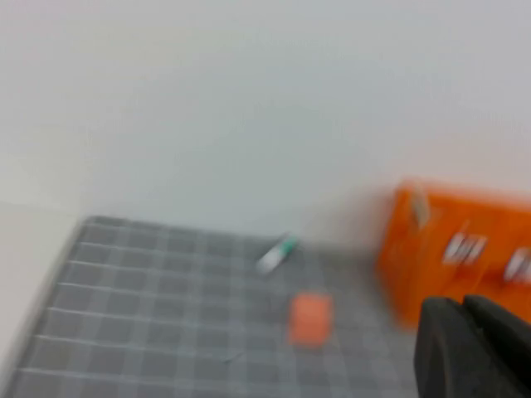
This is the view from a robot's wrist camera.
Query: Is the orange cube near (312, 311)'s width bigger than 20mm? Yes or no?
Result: yes
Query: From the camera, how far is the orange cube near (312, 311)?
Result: It's 527mm away.
